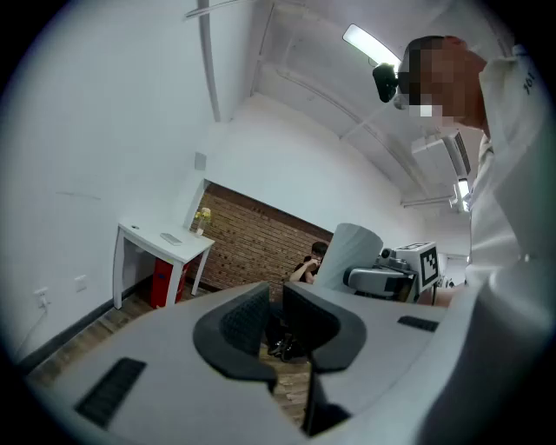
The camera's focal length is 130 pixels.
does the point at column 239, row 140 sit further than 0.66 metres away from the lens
yes

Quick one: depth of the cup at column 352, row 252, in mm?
163 millimetres

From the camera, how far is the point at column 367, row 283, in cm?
13.7 centimetres

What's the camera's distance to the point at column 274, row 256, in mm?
1886 millimetres

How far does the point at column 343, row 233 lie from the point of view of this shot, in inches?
7.2 inches

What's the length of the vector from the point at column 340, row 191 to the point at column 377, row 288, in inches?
82.9 inches

